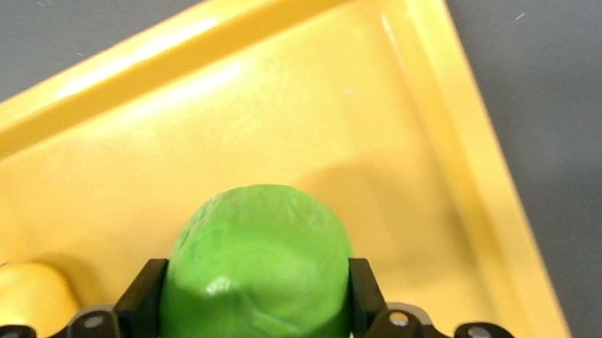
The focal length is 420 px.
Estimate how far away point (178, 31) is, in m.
0.21
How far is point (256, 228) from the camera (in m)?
0.13
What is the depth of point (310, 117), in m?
0.23
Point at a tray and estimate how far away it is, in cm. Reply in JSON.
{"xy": [285, 79], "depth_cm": 23.0}
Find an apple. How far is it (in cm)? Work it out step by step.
Location: (254, 258)
Endpoints: (161, 288), (348, 288)
Size in pixels = 348 - 161 = 187 px
Real size ≈ 6.1 cm
Distance = focal length * real size / size in pixels = 420 * 6.1 / 187 = 13.7 cm
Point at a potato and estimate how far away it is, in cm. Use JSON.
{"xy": [9, 302], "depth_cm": 23.2}
